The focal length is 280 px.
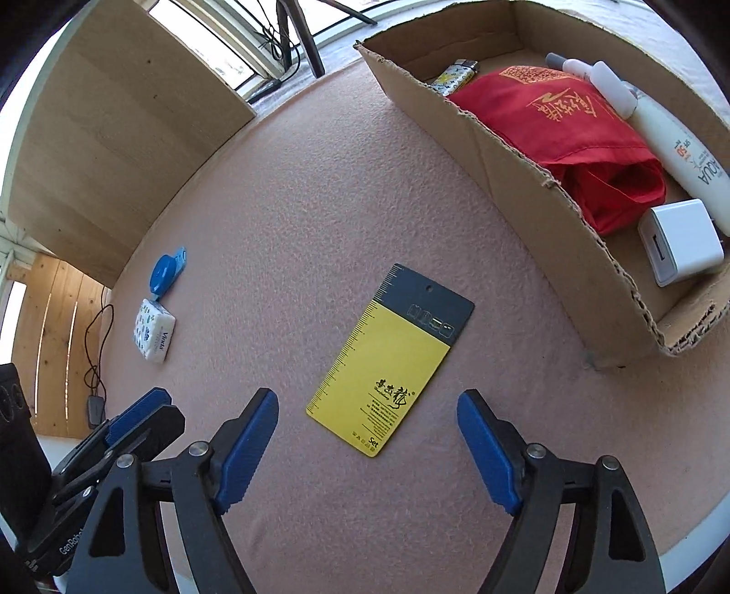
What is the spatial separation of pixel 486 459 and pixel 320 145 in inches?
9.85

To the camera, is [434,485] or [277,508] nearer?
[434,485]

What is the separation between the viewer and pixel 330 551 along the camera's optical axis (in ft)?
0.410

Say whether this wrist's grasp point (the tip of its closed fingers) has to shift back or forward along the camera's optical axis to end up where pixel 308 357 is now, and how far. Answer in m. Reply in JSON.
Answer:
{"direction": "forward", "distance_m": 0.034}

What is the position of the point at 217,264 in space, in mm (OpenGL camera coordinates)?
(-139, 50, -234)

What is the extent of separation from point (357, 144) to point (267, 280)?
0.127 m

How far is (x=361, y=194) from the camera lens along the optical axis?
0.575ft

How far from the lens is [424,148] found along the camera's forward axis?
0.162m

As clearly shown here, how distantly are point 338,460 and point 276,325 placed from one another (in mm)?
95

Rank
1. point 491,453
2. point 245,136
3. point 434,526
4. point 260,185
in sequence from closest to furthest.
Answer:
point 491,453
point 434,526
point 260,185
point 245,136

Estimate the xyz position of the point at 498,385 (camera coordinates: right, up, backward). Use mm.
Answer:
(59, -30, -114)

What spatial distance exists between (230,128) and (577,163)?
437 millimetres

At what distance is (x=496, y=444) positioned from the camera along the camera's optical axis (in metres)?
0.075

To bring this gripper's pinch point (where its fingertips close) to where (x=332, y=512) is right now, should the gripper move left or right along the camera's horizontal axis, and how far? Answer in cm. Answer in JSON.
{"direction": "left", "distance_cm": 2.0}

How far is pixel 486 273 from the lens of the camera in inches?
5.06

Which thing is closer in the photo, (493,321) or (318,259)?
(493,321)

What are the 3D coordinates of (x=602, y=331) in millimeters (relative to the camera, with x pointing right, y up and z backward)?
(83, -5, -73)

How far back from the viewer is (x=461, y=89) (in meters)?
0.121

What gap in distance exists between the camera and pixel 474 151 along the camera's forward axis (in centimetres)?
10.1

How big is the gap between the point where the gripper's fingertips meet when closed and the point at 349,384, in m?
0.021

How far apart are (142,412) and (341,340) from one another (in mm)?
144

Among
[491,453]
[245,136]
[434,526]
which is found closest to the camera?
[491,453]

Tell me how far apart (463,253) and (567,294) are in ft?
0.190

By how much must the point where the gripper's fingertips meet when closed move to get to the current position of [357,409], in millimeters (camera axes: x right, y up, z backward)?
(-6, -11, -12)

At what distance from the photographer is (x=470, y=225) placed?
13.7 cm

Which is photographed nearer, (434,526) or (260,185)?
(434,526)

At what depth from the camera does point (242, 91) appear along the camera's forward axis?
35.7cm
